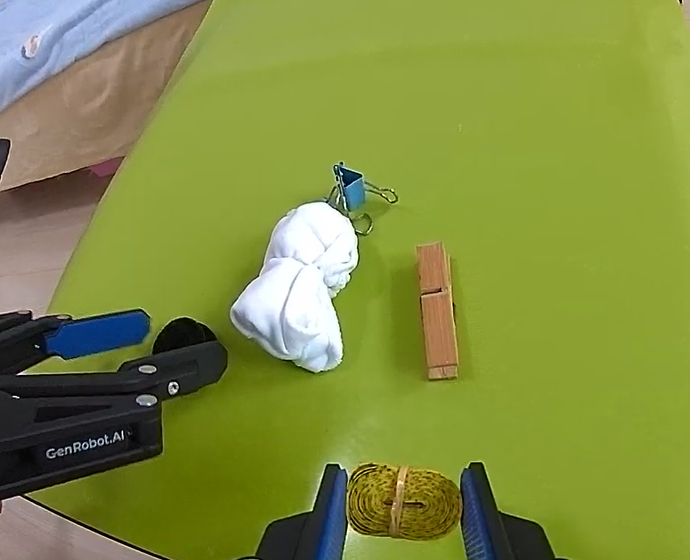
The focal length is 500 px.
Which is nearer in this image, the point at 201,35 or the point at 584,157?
the point at 584,157

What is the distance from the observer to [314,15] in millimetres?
409

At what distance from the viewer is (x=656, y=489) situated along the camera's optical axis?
5.60 inches

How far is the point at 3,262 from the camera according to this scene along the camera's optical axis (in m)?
1.169

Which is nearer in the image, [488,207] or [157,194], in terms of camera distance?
[488,207]

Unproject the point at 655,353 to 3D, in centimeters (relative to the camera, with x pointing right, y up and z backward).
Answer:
(12.5, -2.6, -17.0)

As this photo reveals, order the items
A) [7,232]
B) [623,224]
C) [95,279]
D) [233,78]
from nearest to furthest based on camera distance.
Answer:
[623,224] → [95,279] → [233,78] → [7,232]

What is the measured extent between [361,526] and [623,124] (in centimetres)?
25.1

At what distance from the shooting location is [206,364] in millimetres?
202

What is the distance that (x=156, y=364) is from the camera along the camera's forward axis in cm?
17.9

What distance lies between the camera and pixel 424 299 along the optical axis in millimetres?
200

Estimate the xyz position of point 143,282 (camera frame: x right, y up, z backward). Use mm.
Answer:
(-122, 2, -283)

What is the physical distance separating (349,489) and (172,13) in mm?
696

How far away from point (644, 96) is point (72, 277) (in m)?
0.393

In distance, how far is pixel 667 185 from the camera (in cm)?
21.1

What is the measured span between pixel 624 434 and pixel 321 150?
0.736ft

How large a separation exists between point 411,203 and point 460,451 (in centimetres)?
12.7

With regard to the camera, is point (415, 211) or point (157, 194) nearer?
point (415, 211)

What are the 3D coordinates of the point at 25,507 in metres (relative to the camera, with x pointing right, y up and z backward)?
(-0.619, -0.390, -0.718)

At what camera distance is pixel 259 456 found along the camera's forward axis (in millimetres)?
199

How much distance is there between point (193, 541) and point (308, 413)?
0.078 metres

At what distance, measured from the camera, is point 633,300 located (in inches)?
7.29

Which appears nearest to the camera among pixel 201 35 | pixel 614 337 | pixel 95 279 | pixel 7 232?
pixel 614 337
